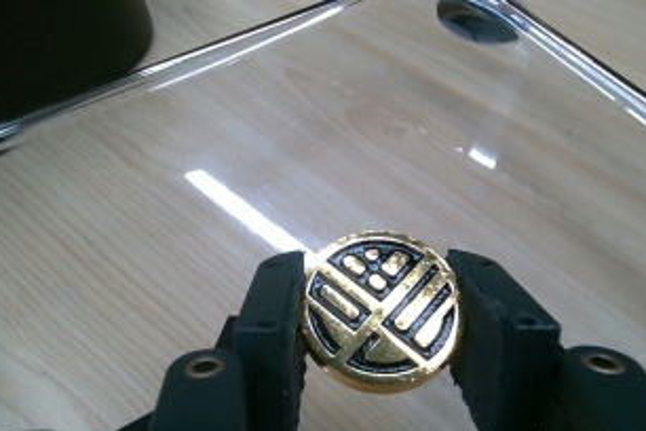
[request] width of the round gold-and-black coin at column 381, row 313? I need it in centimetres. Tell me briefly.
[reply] Close to 3.0 cm.
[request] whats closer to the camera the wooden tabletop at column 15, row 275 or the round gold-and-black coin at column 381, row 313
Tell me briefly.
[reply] Pretty sure it's the round gold-and-black coin.
